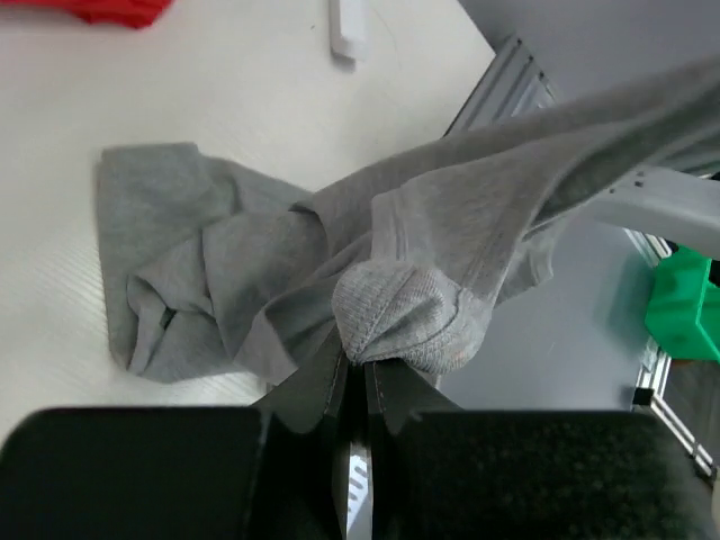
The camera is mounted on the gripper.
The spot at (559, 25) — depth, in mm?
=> 592
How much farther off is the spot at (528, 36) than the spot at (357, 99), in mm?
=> 167
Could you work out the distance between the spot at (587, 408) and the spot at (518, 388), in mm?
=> 160
